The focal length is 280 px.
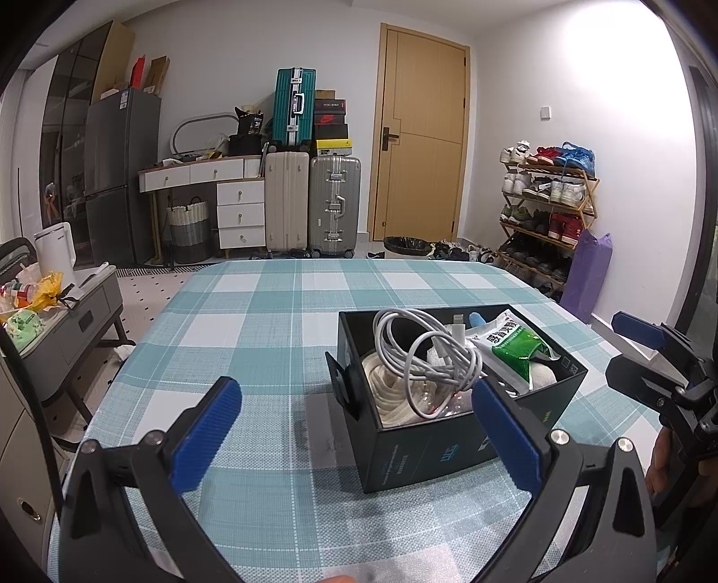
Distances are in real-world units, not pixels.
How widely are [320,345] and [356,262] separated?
30.5 cm

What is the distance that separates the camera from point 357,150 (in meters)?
2.11

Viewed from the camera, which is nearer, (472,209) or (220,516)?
(220,516)

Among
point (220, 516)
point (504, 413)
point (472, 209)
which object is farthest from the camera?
point (472, 209)

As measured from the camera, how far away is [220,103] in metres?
1.62

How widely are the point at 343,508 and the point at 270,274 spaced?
416 millimetres

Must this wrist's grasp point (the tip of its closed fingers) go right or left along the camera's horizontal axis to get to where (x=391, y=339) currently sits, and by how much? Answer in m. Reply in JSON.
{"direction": "right", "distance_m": 0.022}

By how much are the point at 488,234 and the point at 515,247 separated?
0.63m

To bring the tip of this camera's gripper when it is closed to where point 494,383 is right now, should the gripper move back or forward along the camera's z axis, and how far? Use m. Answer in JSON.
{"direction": "back", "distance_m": 0.034}

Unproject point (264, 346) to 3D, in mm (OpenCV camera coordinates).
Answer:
(-102, 53, 287)

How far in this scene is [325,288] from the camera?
1.449 feet

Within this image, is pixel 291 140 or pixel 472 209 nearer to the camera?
pixel 291 140

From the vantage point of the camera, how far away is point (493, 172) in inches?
79.52

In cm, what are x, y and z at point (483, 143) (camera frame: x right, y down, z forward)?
(116.5, -144.1, 208.3)

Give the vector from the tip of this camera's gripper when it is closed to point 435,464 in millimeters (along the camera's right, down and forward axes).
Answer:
(49, 70, 16)

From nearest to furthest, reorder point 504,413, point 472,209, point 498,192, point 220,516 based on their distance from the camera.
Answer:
point 504,413 → point 220,516 → point 498,192 → point 472,209

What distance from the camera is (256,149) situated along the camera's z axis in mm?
1613

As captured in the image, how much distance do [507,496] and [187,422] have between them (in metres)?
0.20

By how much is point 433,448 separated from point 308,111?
2.01m

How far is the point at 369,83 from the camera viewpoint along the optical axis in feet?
6.03

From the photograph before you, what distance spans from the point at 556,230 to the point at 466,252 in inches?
32.68

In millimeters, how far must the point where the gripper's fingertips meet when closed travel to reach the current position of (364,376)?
23

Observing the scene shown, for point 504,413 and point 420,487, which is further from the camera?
point 420,487

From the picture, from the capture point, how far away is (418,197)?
7.905ft

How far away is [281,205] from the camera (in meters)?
1.76

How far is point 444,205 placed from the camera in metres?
2.49

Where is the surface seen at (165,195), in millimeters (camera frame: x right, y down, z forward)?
(-1523, -817, 1679)
